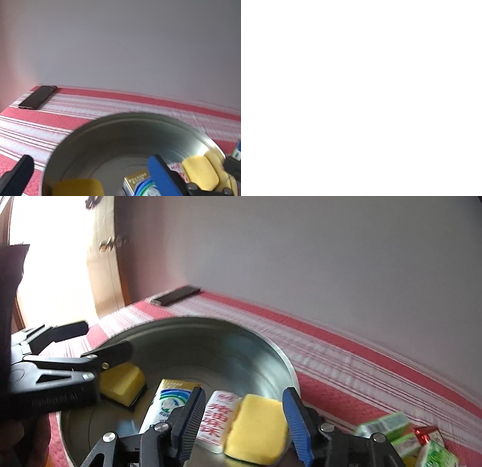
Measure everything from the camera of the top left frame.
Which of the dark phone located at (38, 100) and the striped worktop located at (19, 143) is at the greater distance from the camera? The dark phone
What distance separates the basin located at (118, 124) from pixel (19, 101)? 0.355 m
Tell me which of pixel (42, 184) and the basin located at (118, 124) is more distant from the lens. The basin located at (118, 124)
